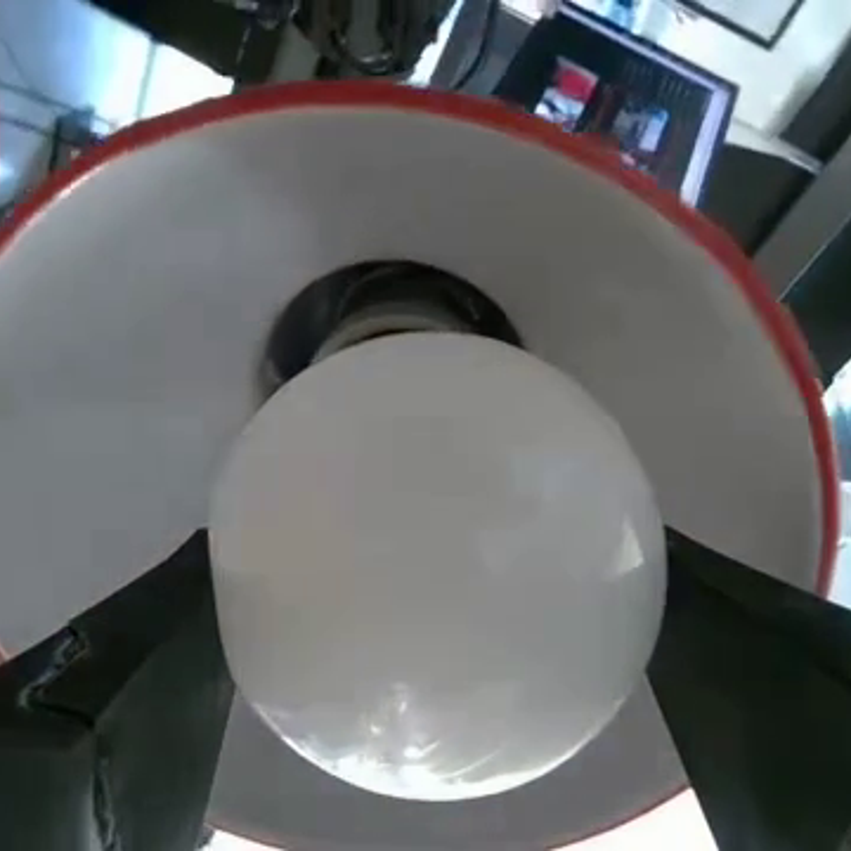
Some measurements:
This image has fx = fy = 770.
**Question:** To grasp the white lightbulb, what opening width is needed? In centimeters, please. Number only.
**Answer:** 5.2

